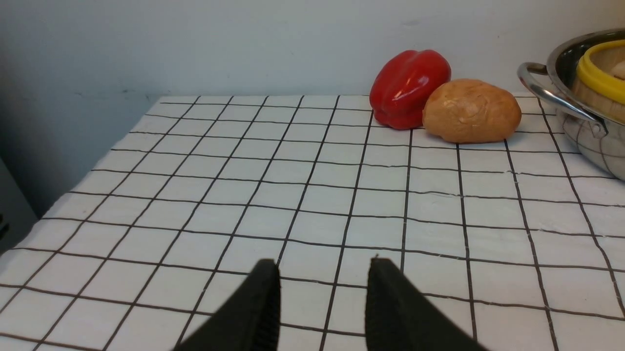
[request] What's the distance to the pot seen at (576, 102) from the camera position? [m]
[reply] 0.366 m
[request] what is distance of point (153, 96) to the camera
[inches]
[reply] 24.1 in
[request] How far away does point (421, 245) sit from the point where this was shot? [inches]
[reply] 13.4 in
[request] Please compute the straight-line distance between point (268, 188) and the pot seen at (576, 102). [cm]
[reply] 27.4 cm
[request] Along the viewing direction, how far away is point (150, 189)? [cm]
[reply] 42.0 cm
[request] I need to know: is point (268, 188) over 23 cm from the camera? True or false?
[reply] True
